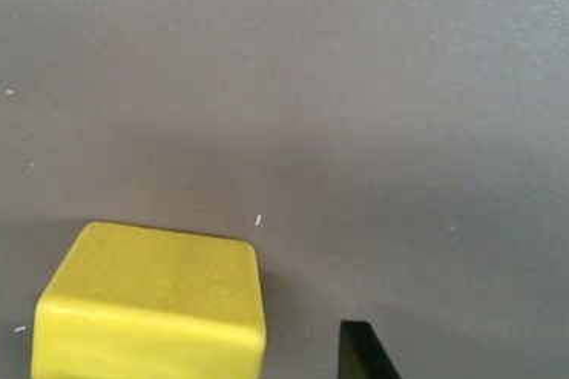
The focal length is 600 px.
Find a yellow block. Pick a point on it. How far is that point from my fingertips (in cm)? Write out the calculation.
Where the fingertips would meet: at (170, 335), depth ≈ 16.4 cm
Yellow block: at (149, 342), depth ≈ 12.0 cm
Ahead = object depth - fingertip depth = 12.0 - 16.4 = -4.4 cm
Right of the fingertips ≈ -0.1 cm
Down from the fingertips ≈ -1.4 cm
Distance = sqrt(ahead^2 + right^2 + down^2) = sqrt((-4.4)^2 + (-0.1)^2 + (-1.4)^2) = 4.6 cm
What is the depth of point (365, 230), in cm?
17.1
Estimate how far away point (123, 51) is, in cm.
16.1
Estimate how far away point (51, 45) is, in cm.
16.1
